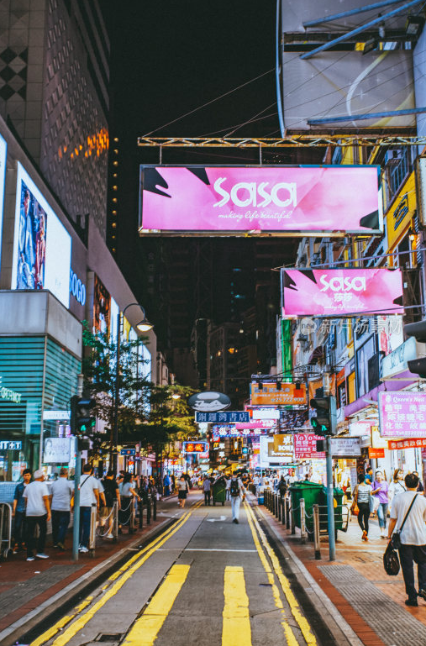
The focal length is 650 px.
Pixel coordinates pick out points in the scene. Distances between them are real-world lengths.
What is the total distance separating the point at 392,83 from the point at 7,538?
507 inches

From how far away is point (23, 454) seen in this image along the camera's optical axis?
17819mm

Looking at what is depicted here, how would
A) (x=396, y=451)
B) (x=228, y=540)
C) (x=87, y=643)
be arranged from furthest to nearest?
(x=396, y=451), (x=228, y=540), (x=87, y=643)

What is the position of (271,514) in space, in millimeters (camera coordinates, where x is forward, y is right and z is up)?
(30628, 2795, -9103)

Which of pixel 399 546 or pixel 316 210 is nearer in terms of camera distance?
pixel 399 546

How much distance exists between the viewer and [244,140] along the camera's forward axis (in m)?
12.0

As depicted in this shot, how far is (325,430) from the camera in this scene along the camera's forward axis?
1423 cm

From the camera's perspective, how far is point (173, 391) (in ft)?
120

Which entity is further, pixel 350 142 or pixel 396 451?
pixel 396 451

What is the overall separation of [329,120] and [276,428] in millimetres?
38581

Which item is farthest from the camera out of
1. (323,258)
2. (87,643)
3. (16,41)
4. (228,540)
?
(323,258)

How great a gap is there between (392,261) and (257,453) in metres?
45.3

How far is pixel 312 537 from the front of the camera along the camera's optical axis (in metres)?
17.8

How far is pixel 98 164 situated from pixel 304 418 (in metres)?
26.1

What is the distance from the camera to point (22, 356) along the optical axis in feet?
59.5

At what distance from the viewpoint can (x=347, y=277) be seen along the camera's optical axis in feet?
51.3

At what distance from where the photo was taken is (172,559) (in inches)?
561

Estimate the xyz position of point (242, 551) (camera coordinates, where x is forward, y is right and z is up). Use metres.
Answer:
(15.99, 0.73, -5.67)

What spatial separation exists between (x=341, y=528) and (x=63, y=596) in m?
9.68

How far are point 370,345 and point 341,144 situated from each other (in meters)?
17.5

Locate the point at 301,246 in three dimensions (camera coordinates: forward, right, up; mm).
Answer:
(65077, 8888, 7703)

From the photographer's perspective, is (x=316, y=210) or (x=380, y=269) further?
(x=380, y=269)

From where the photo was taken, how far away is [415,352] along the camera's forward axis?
47.1 ft
